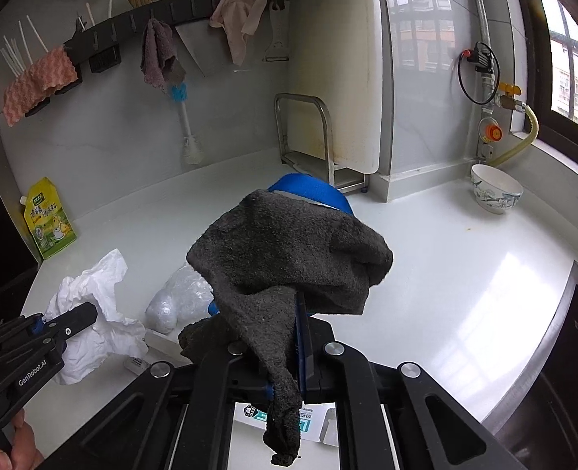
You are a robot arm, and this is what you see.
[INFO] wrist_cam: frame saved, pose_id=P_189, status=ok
> Can you measure the point at (291, 162) to the dark grey cloth @ (290, 259)?
0.431 m.
> Give the depth of the dark grey cloth @ (290, 259) relative to the camera.
0.109 m.
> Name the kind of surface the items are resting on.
They are resting on a smooth, shiny white countertop.
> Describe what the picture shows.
A dark grey cloth hangs in front of the camera above a white counter holding a blue object, crumpled white material and a yellow packet, with more cloths hanging along the wall behind.
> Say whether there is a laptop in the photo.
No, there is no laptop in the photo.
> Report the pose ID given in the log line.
P_189
